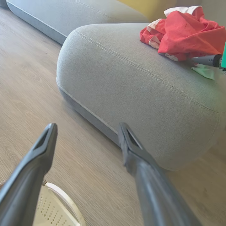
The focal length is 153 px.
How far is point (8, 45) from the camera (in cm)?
96.1
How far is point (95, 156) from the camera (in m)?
0.56
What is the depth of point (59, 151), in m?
0.54
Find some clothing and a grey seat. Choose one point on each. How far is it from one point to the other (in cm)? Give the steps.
Clothing: pixel (184, 34), depth ~ 39.4 cm
Grey seat: pixel (144, 85), depth ~ 41.0 cm
Offset across the image ~ 16.6 cm
Depth offset = 41.0 - 39.4 = 1.6 cm
Distance = sqrt(offset across the image**2 + depth offset**2) = sqrt(16.6**2 + 1.6**2) = 16.7 cm
